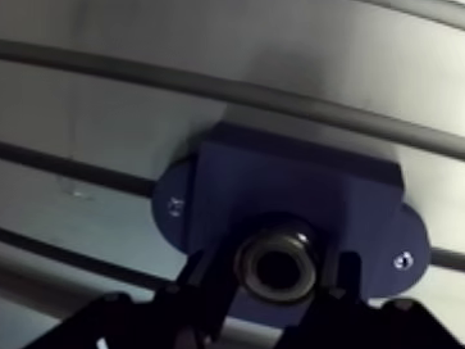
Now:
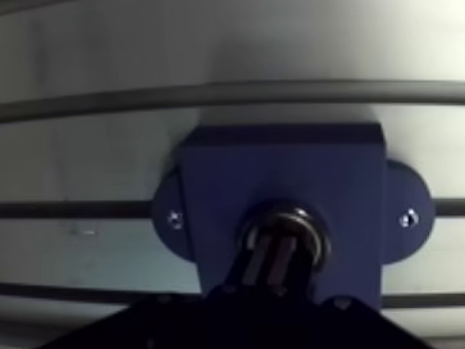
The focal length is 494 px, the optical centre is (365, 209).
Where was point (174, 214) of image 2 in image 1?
[175, 201]
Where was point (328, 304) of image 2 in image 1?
moved
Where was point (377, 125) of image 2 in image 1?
[397, 166]
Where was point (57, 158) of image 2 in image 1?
[70, 114]
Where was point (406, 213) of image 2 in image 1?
[402, 255]
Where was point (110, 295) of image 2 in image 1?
[89, 262]
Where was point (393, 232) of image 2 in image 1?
[386, 270]
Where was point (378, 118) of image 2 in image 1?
[400, 160]
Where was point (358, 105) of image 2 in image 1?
[383, 142]
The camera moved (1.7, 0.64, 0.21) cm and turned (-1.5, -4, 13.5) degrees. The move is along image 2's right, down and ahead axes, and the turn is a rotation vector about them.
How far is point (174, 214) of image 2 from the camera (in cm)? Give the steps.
Same point in image 1: (175, 201)
Lens distortion: too large to triangulate
Depth by eye: about 19.3 cm
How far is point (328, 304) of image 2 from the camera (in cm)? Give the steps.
Same point in image 1: it moved, so can't triangulate
Depth by eye: about 12.9 cm
